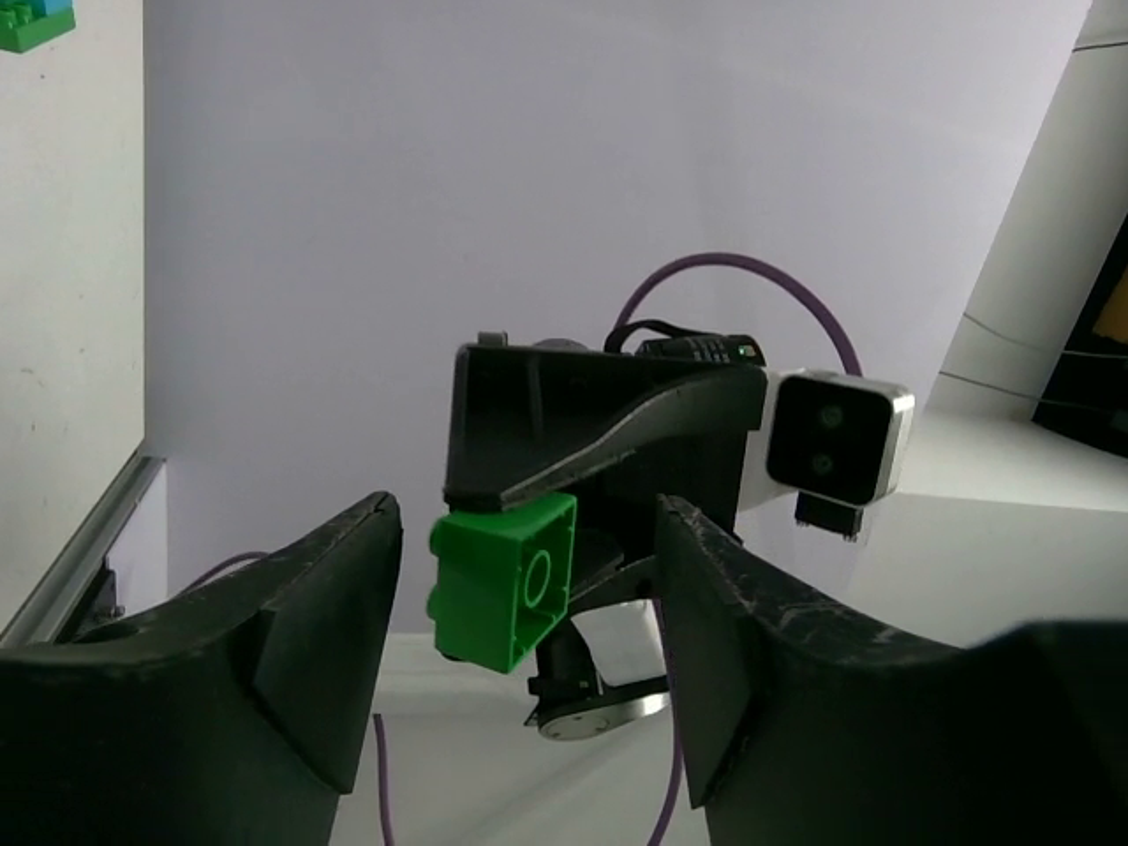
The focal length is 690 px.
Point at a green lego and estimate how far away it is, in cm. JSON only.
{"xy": [499, 598], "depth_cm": 14.4}
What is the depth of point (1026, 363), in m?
1.83
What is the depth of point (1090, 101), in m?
1.58
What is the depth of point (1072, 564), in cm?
142.2
